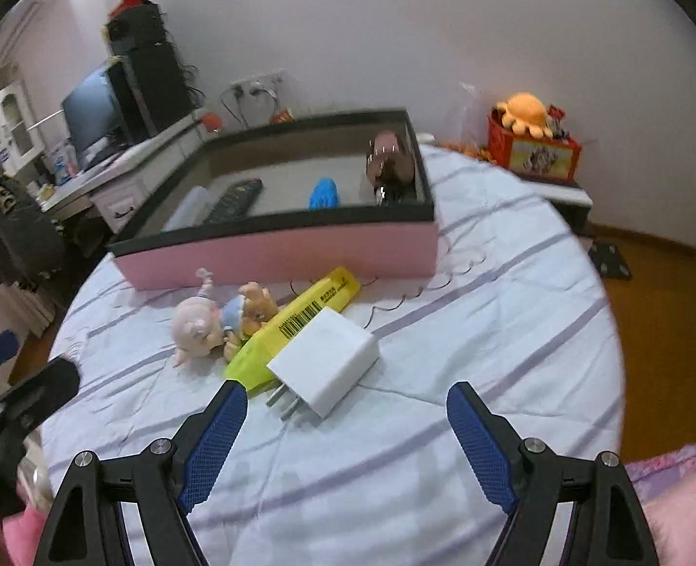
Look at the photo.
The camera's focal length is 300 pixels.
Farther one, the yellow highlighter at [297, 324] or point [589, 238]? point [589, 238]
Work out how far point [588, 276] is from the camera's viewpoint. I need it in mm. 181 mm
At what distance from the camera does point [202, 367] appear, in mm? 178 mm
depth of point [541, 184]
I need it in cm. 84.1 cm
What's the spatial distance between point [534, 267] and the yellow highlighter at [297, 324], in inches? 6.8 in
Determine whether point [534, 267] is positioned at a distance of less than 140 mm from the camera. no
